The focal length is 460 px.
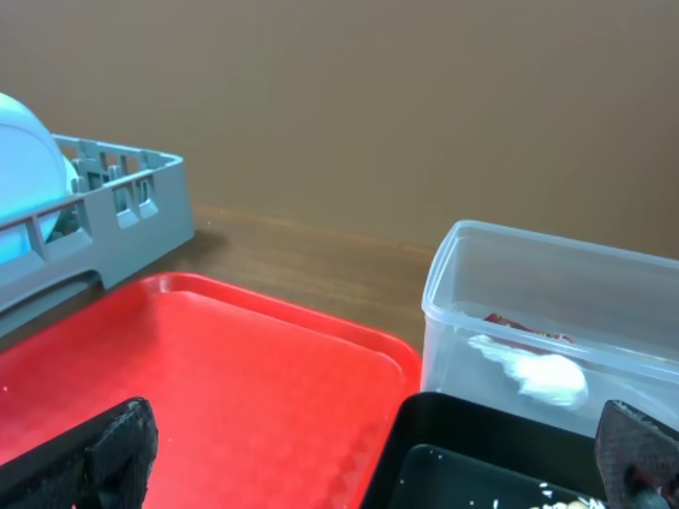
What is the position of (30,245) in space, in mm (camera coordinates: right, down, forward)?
(-259, -8, 406)

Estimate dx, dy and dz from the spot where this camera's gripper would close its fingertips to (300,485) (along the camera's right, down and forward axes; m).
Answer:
(-0.031, 0.110, 0.194)

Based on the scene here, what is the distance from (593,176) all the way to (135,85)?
2.080 ft

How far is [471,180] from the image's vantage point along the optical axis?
571 millimetres

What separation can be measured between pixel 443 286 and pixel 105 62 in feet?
1.996

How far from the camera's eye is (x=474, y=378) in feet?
0.970

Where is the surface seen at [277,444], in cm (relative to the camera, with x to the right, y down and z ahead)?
(-4.1, 13.0, 31.7)

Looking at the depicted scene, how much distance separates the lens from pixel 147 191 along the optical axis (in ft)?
1.704

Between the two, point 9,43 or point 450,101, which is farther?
point 9,43

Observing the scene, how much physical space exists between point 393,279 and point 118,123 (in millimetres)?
495

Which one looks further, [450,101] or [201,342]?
[450,101]

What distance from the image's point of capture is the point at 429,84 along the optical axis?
541mm

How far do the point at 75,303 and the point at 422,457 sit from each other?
0.352m

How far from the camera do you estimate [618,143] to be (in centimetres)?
49.6

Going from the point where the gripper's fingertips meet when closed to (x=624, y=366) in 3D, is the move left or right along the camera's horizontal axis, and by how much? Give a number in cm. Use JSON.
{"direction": "right", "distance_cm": 15.7}

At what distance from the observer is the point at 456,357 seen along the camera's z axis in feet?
0.963

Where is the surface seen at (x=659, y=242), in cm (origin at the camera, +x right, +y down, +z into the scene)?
(38.9, -1.5, 52.3)

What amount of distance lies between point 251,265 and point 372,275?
143 millimetres

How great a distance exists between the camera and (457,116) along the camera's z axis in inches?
21.49

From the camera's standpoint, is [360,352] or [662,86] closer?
[360,352]

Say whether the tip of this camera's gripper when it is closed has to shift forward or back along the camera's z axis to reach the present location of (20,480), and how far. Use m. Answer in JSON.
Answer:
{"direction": "back", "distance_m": 0.030}

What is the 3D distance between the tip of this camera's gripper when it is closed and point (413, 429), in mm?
239

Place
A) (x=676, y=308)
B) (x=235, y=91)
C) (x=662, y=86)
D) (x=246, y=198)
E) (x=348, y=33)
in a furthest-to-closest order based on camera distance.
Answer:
1. (x=246, y=198)
2. (x=235, y=91)
3. (x=348, y=33)
4. (x=662, y=86)
5. (x=676, y=308)

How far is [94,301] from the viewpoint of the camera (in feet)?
1.512

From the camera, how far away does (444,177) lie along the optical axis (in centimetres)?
58.2

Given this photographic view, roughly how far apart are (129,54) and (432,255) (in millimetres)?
507

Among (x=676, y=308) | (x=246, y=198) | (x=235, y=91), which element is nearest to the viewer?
(x=676, y=308)
